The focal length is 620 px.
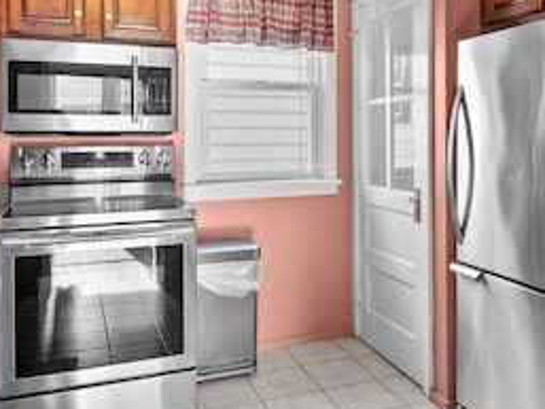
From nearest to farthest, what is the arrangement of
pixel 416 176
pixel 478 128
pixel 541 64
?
pixel 541 64 → pixel 478 128 → pixel 416 176

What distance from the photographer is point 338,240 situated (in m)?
3.90

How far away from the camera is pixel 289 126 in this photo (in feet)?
12.2

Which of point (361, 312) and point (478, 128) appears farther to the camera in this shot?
point (361, 312)

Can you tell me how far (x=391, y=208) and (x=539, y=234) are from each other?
1.22 m

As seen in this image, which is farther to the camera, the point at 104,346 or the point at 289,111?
the point at 289,111

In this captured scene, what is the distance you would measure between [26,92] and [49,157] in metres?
0.38

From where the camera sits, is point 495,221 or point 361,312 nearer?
point 495,221

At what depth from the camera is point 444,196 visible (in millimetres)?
2929

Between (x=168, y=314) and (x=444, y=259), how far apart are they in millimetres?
1324

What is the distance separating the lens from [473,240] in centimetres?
262

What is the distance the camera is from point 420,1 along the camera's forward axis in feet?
9.76

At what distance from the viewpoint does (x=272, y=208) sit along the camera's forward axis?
3.75m

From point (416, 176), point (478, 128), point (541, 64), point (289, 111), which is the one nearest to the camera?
point (541, 64)

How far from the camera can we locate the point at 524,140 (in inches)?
89.3

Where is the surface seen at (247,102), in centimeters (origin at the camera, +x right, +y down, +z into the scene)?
(-14, -61, 362)

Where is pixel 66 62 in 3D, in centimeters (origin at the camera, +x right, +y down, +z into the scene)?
(-99, -70, 303)

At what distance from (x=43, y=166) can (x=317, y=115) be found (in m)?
1.57

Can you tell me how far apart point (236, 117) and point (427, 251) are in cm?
135

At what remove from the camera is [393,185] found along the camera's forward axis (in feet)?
11.1

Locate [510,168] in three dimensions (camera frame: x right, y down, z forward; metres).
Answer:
(0.95, -0.15, 2.36)

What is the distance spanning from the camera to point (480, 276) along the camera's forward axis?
2.59 metres

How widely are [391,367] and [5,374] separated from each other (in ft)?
6.37
